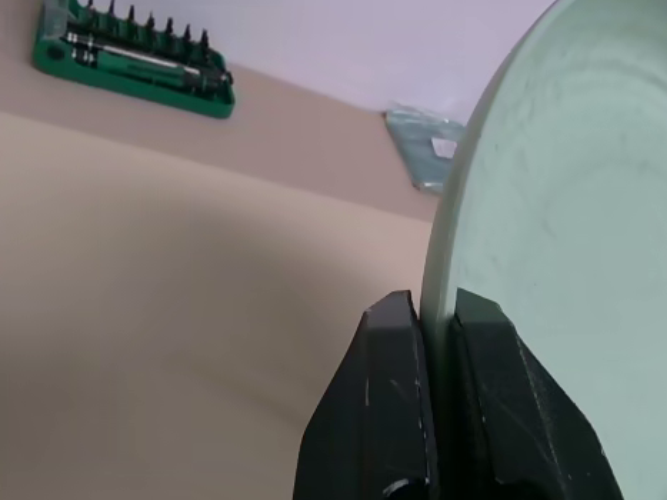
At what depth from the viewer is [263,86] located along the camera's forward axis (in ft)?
1.903

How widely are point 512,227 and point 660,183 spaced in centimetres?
6.8

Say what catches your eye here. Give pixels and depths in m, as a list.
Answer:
- bright green bit holder (133, 55): 0.473 m

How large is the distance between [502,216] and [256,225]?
0.982 ft

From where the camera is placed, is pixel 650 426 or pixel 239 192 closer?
pixel 650 426

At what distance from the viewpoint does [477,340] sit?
7.3 centimetres

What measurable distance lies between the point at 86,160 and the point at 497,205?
1.078 ft

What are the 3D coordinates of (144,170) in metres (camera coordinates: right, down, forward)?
(-0.127, -0.054, 0.396)

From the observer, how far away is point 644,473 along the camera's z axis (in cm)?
13.4

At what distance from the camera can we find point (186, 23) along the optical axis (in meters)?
0.552

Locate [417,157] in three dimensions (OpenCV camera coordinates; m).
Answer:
(0.090, -0.098, 0.601)

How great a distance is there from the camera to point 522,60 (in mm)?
113

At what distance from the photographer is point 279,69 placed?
1.982ft

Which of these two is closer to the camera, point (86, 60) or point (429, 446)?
point (429, 446)

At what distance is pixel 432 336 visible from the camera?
8.1 centimetres

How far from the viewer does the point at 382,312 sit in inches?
3.25

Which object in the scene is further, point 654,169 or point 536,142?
point 654,169
